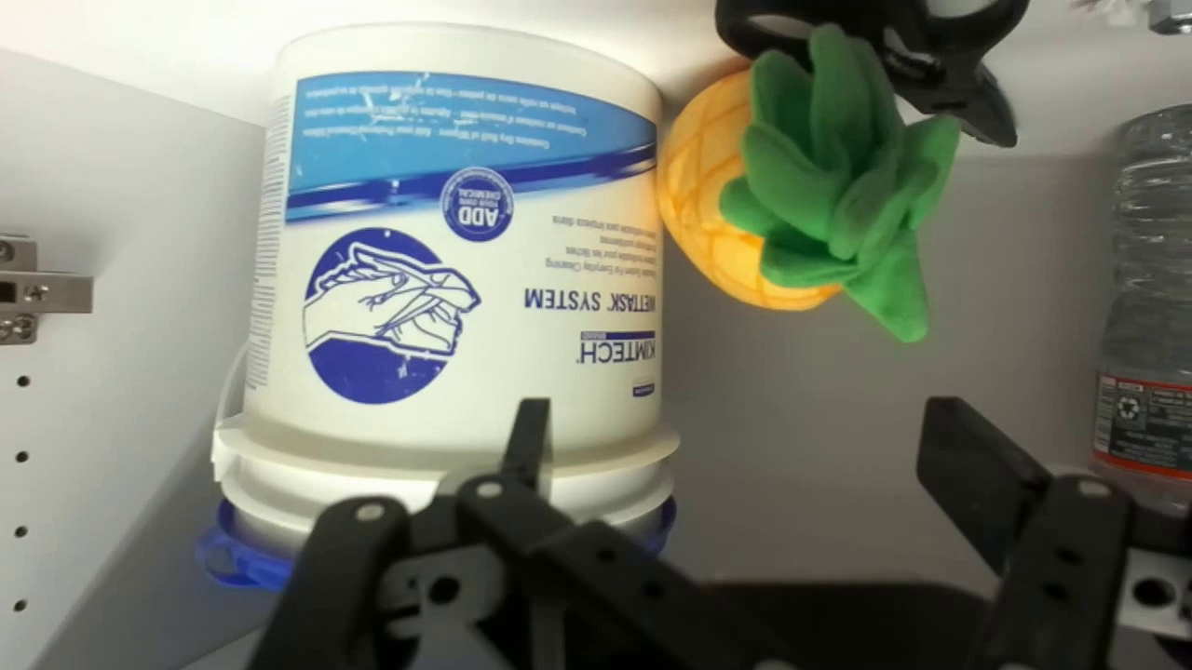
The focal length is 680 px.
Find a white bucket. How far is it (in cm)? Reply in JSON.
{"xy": [484, 269], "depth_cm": 21.7}
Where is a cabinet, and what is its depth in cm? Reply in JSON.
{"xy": [120, 186], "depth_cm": 30.6}
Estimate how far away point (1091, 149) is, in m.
0.326
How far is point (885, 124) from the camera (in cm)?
15.6
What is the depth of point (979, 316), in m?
0.368
